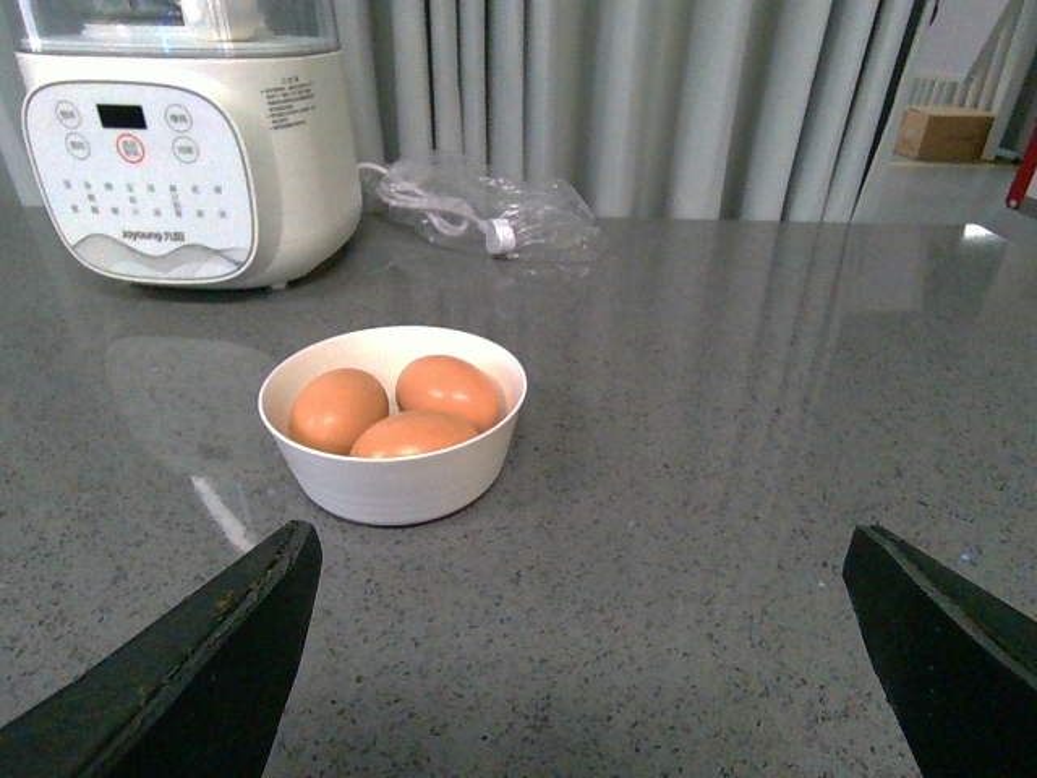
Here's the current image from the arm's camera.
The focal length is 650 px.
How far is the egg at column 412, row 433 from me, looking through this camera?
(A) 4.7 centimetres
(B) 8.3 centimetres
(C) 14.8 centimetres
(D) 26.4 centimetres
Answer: D
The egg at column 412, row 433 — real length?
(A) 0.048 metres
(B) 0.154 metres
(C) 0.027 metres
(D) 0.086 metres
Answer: A
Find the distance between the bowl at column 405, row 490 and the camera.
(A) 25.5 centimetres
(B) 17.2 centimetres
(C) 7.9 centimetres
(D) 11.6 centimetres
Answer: A
